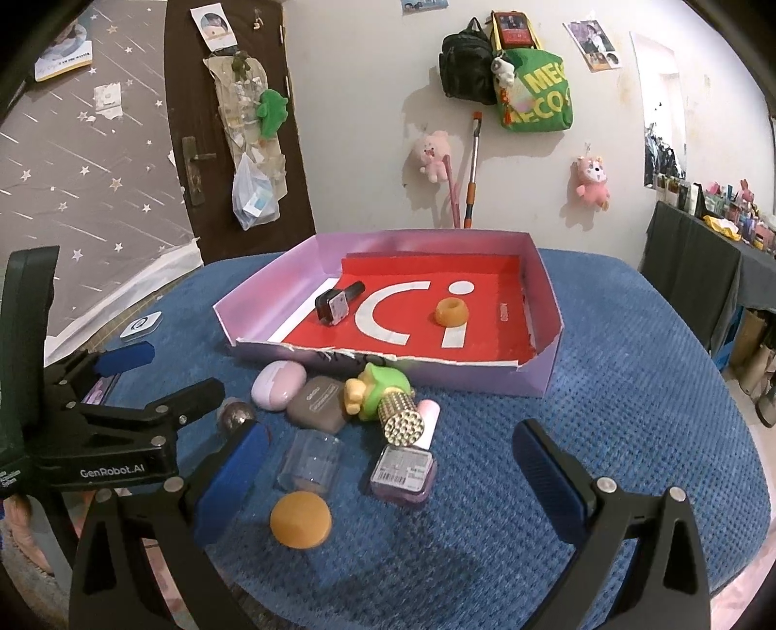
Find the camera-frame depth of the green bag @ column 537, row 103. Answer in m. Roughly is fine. Approx. 0.79 meters
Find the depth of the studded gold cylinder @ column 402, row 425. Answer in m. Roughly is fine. Approx. 0.17 meters
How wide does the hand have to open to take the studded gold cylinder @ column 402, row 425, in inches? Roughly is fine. Approx. 1 inch
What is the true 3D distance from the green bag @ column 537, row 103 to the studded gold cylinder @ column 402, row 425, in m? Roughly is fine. Approx. 1.29 meters
